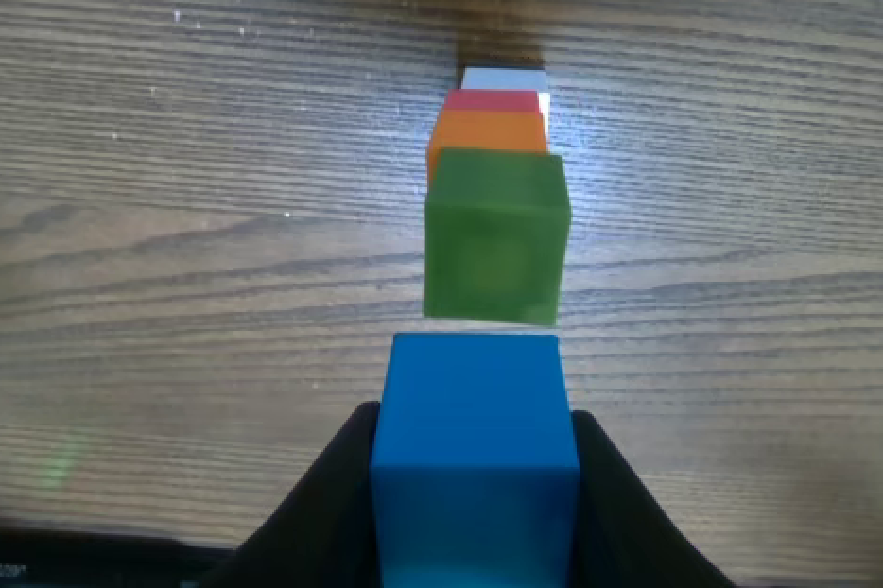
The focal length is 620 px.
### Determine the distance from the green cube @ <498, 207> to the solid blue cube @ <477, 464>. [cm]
5.1 centimetres

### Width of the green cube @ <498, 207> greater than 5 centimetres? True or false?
false

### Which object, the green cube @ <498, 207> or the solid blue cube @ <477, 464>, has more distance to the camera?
the green cube

